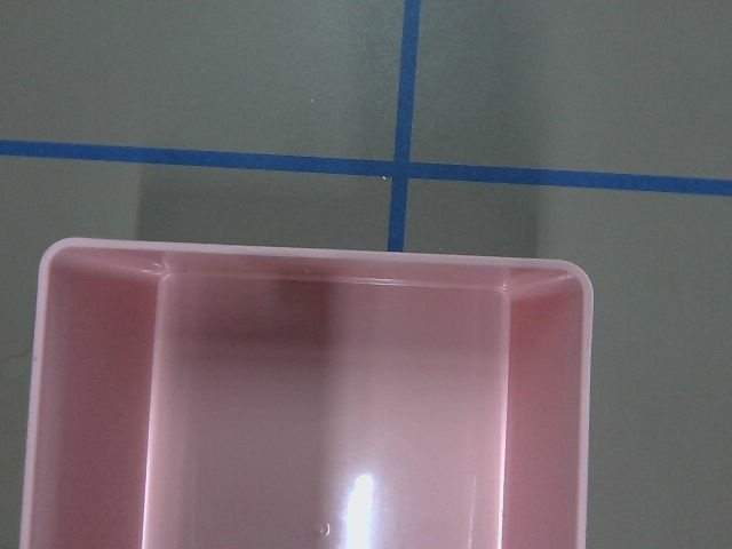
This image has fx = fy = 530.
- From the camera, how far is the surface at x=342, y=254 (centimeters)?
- 23.7 cm.
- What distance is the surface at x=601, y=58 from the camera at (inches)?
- 13.3 in.
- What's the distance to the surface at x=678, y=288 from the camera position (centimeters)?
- 33.2 cm.
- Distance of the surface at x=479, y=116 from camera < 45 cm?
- Yes.
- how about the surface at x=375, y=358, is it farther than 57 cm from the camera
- No.
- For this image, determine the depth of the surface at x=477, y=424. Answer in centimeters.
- 32.9 cm.
